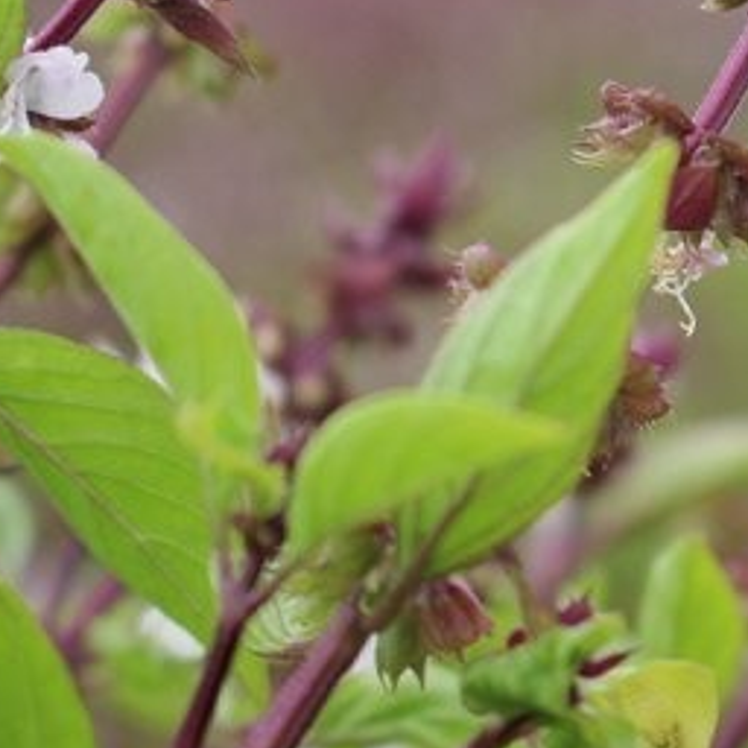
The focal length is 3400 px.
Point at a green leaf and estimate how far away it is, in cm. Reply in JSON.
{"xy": [544, 357], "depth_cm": 27.0}
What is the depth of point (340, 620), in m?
0.281
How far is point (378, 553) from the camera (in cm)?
28.0
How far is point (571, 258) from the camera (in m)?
0.268
